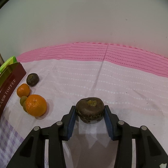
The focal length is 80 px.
Input: Determine the physical width of the dark brown round fruit at [90, 110]. In centimeters, please.
Output: 3.9
Input: Can you see whether the pink mat at [103, 54] or the dark brown round fruit at [90, 110] is farther from the camera?
Output: pink mat
Input: How far would I have to move to get from the dark brown round fruit at [90, 110] to the pink mat at [103, 54] in a straight line? In centimeters, please.
Output: 19.8
